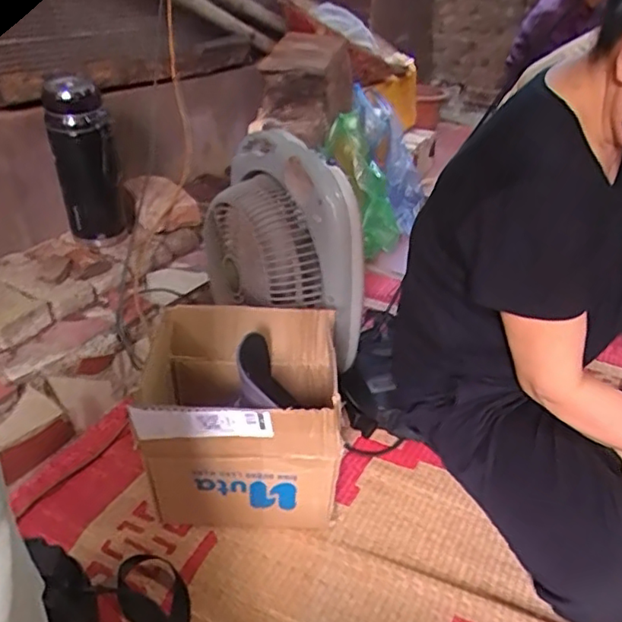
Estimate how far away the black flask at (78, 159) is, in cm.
100.4
